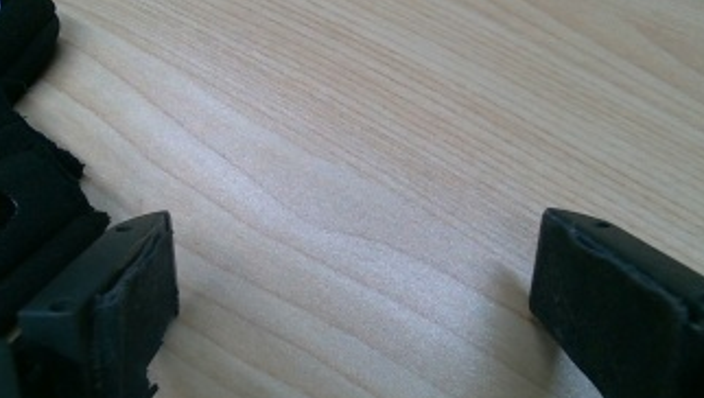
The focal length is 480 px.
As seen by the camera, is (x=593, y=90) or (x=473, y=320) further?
(x=593, y=90)

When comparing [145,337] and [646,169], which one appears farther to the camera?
[646,169]

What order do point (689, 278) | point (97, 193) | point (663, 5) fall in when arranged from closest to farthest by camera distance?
point (689, 278) → point (97, 193) → point (663, 5)

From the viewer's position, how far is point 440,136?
0.129 meters

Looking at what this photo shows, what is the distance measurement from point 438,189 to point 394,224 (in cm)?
1.5

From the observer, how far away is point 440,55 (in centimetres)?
14.4

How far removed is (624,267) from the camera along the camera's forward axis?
0.228ft

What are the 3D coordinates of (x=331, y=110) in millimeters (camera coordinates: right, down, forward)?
(-6, -24, 131)

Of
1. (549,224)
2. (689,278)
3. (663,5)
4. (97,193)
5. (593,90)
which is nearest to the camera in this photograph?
(689,278)

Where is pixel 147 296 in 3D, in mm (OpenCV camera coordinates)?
(-33, 16, 73)

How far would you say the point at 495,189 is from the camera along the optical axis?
0.402 ft

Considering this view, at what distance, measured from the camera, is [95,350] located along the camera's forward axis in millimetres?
59

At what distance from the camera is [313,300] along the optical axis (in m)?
0.104

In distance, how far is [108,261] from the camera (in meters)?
0.068

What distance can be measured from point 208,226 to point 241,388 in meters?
0.038

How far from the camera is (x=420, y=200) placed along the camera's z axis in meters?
0.119

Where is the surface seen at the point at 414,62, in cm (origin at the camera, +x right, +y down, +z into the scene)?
(1.8, -4.0, 14.2)

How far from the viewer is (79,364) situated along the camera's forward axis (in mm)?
57

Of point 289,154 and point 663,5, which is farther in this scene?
point 663,5

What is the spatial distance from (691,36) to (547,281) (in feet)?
0.390

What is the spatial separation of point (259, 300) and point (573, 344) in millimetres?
61

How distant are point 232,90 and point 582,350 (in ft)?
0.341

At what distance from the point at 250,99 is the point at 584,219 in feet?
0.289
